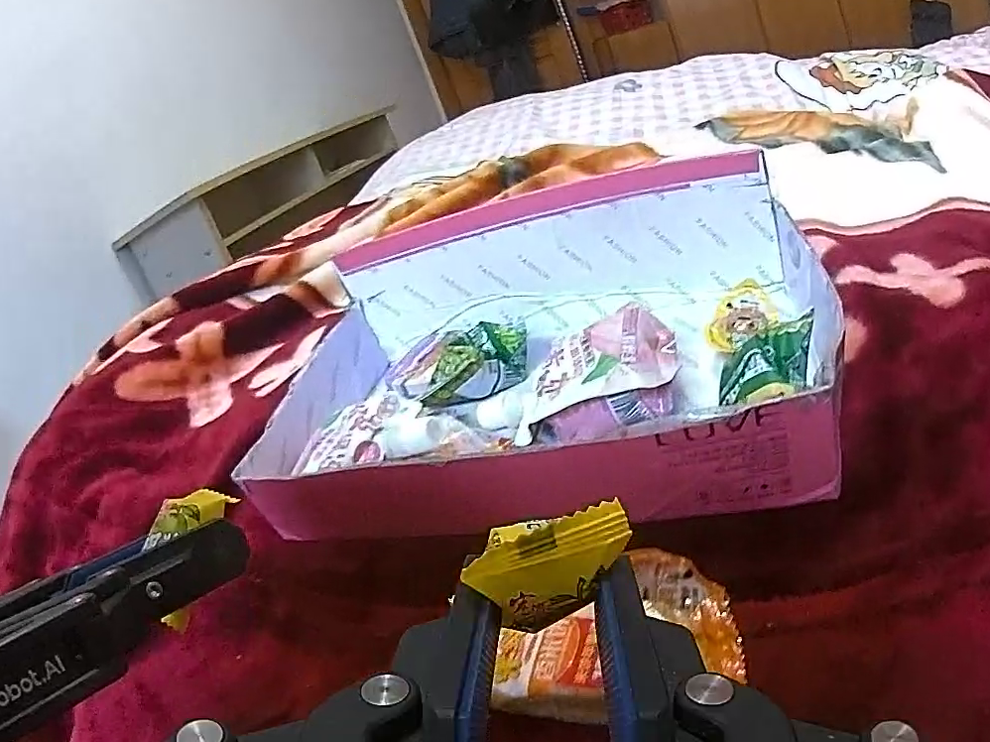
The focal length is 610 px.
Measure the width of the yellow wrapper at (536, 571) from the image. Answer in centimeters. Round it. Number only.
2

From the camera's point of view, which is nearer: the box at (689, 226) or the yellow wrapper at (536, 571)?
yellow wrapper

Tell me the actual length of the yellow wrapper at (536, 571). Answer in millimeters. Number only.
26

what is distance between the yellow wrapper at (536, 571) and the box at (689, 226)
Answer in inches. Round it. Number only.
10

